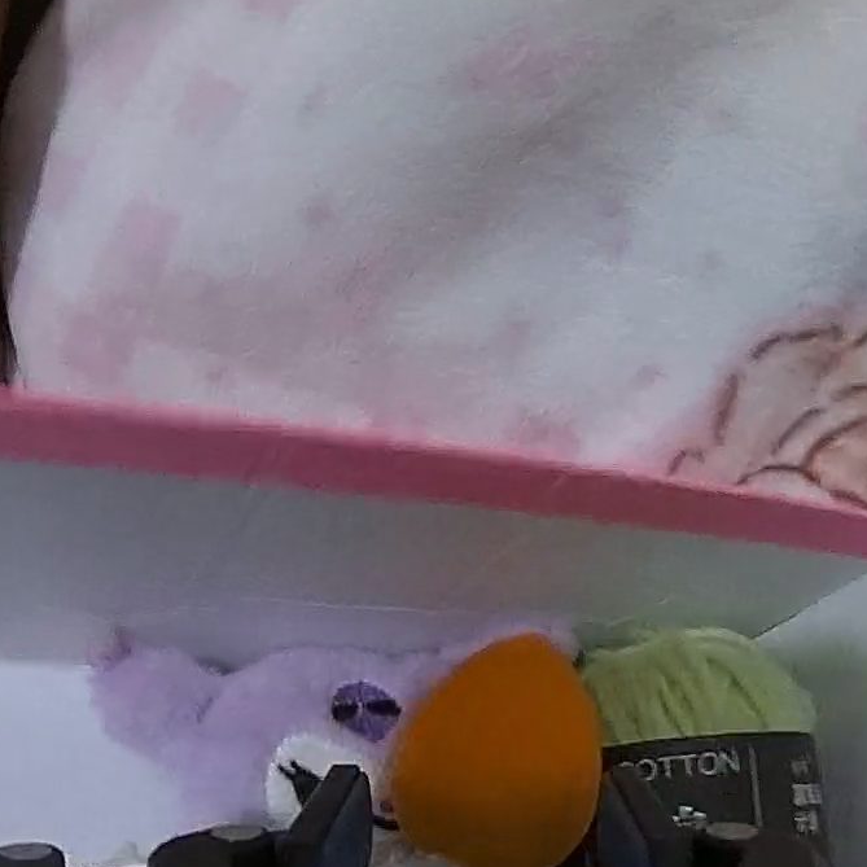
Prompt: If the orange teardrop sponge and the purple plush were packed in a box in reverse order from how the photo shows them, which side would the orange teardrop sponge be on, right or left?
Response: Left

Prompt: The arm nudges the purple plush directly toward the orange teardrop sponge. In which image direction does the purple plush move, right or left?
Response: Right

